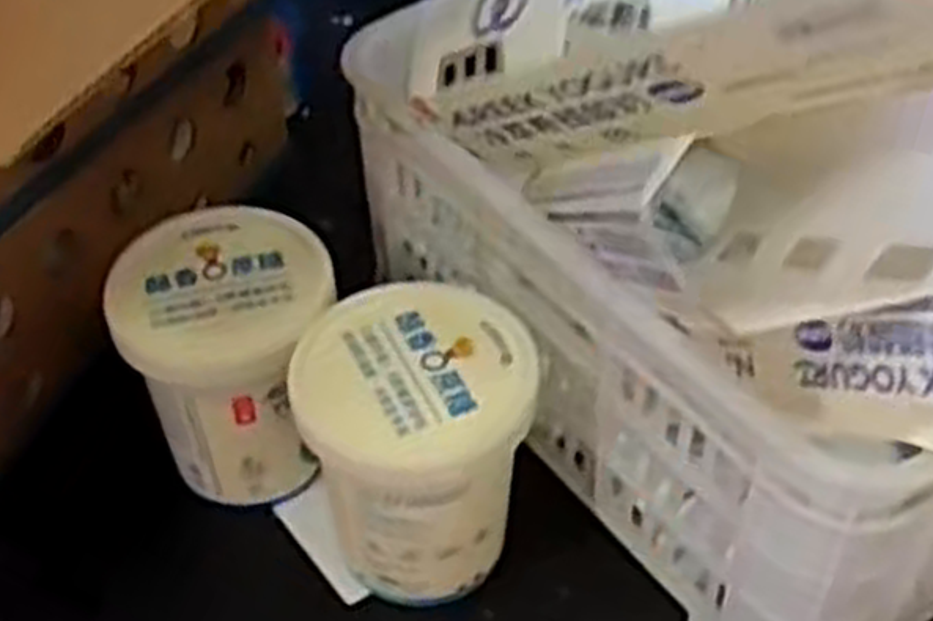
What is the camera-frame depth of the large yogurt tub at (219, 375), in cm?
69.8
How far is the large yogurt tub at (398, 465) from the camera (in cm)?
65.1
